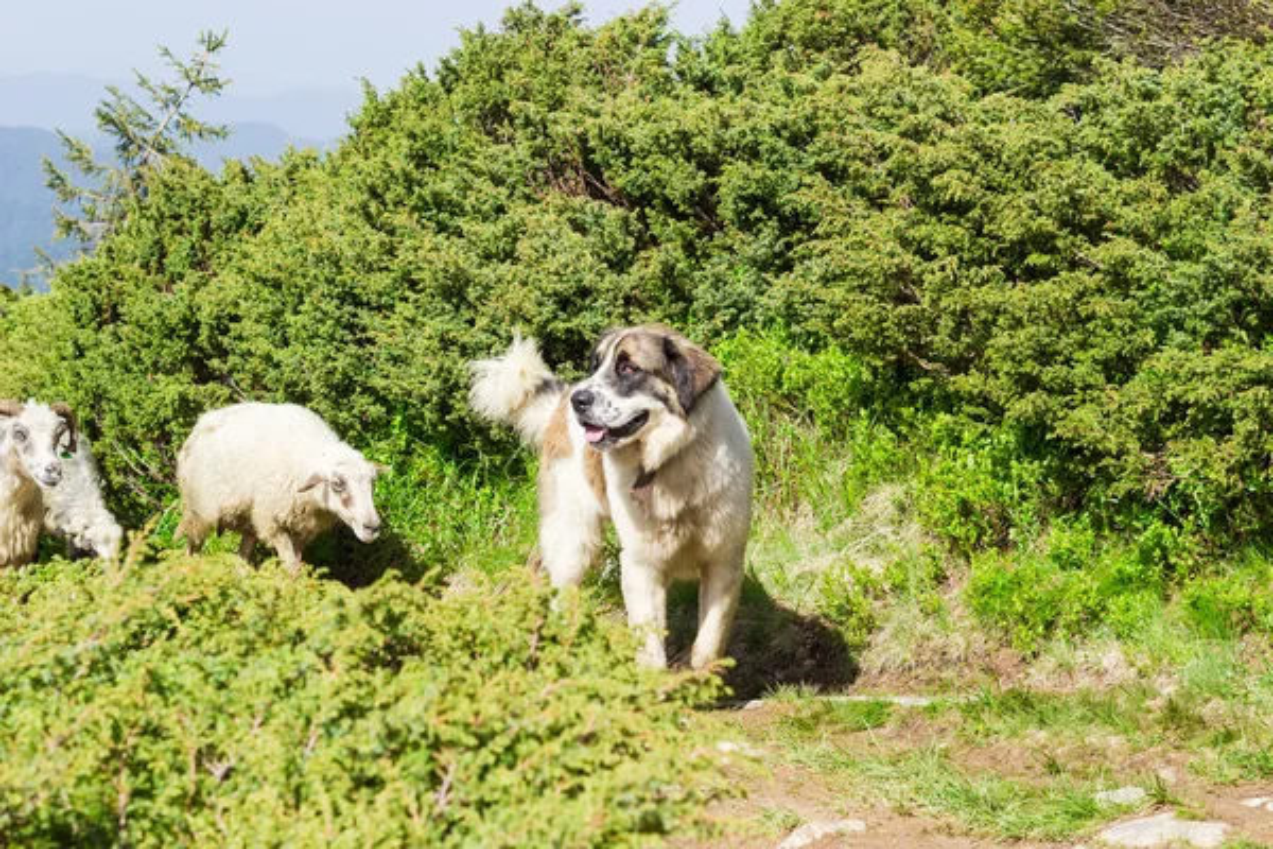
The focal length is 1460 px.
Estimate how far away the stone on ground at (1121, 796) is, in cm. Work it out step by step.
Edge pixels: (1096, 799), (1146, 793)
Actual span: about 18.2 cm
Span in the image = sqrt((1146 - 1096)^2 + (799 - 793)^2) = 50 px
Depth = focal length * actual span / span in the image = 1460 * 18.2 / 50 = 531.4 cm
